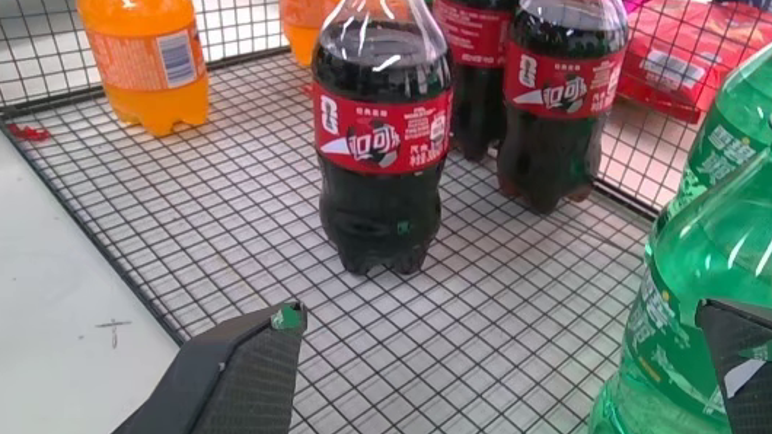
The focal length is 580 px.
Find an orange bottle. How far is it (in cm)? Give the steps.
Location: (133, 3)
Edges: (90, 43), (193, 12)
Apparent size = sqrt((193 - 90)^2 + (43 - 12)^2) = 108 px
Physical size ≈ 6.1 cm
Depth = focal length * physical size / apparent size = 580 * 6.1 / 108 = 32.8 cm
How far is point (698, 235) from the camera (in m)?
0.152
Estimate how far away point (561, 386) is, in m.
0.273
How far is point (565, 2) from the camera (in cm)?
28.2
